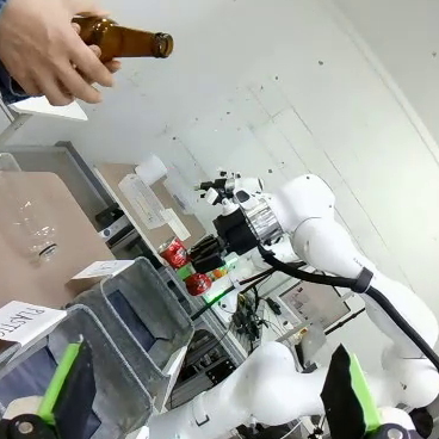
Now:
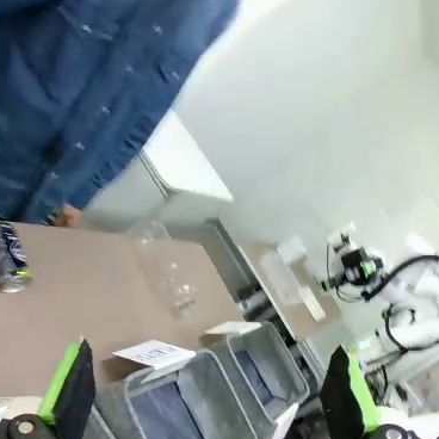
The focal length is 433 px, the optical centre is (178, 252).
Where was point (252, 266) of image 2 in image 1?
[110, 189]
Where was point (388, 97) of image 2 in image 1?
[250, 11]
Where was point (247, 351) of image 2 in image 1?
[119, 290]
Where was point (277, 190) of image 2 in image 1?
[131, 107]
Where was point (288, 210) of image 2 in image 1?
[143, 127]
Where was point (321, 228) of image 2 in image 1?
[178, 143]
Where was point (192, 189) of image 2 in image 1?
[43, 110]
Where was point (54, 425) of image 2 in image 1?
on the gripper
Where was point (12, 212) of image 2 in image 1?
out of view
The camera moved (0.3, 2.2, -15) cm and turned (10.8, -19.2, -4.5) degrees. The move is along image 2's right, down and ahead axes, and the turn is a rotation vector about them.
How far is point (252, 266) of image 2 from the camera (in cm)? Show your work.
In image 1: (110, 189)
Lens distortion: small
Without the rotation = (110, 189) rotated by (-10.8, 19.2, 4.5) degrees = (259, 272)
Disparity in x = 259 − 252 = 7 px, too small to triangulate
Estimated depth ≈ 205.2 cm
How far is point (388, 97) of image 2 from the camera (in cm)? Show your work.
In image 1: (250, 11)
Lens distortion: too large to triangulate
Estimated depth ≈ 304.7 cm
